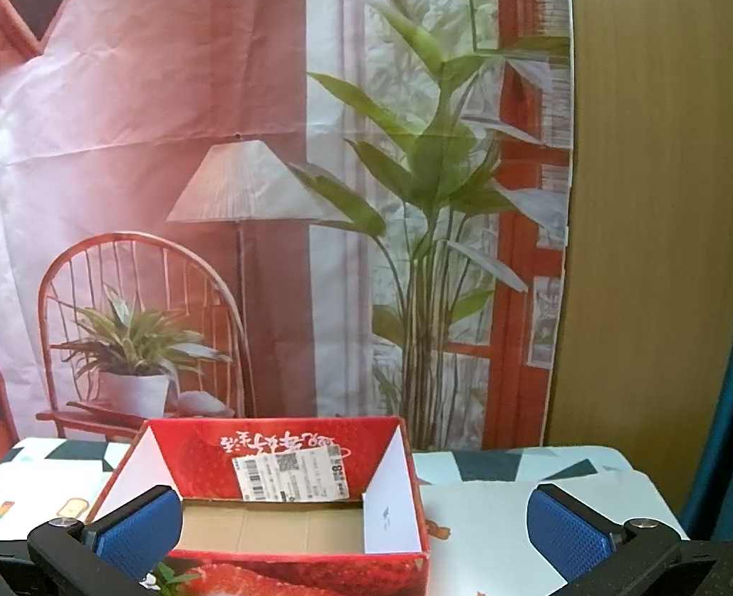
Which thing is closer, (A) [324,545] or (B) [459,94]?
(A) [324,545]

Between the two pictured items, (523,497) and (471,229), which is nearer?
(523,497)

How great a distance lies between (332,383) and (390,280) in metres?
0.202

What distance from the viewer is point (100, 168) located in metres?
0.785

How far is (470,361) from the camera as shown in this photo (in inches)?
33.59

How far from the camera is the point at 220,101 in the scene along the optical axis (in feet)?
2.468

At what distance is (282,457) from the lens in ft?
1.996

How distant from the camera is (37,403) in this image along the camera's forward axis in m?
0.916

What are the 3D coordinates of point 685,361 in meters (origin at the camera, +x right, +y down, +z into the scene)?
(0.565, 0.096, 0.812)

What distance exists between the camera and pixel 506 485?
673mm

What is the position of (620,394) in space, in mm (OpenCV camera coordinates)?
(442, 157, 837)

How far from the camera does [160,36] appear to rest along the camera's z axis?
722 mm

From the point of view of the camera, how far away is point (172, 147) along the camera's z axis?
2.541 ft

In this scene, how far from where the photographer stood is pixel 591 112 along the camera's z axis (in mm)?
719

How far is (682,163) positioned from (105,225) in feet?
3.116

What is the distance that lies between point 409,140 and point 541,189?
0.212m

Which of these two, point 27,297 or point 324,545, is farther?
point 27,297

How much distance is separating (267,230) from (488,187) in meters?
0.343

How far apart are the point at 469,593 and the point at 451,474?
23.4 centimetres

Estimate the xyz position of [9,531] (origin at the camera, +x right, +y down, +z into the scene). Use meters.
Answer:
(-0.482, 0.298, 0.542)

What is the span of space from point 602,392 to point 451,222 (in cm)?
39.1
